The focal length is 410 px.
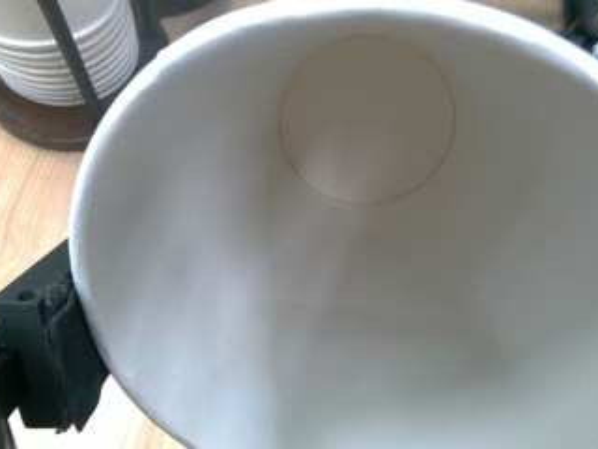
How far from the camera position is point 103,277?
0.196ft

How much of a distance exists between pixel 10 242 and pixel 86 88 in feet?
0.283

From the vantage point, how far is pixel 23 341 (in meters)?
0.053

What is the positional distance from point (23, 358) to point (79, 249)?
0.017m

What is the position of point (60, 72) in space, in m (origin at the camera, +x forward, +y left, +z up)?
(0.186, 0.112, 0.072)

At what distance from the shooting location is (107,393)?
0.184m

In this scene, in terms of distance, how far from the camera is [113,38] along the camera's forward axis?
19.3 cm

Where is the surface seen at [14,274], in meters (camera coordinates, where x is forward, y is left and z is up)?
(0.191, 0.139, -0.024)

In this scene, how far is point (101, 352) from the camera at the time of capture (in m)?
0.062

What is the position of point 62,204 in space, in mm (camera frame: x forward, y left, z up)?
(206, 123, 10)

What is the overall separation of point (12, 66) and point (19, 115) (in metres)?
0.031

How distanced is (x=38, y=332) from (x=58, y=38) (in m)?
0.142

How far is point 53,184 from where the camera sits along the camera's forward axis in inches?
8.21

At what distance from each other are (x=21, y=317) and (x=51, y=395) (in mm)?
13

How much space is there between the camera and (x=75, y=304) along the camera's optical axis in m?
0.058

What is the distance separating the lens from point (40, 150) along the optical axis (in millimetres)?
213

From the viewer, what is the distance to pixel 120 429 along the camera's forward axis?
0.180m
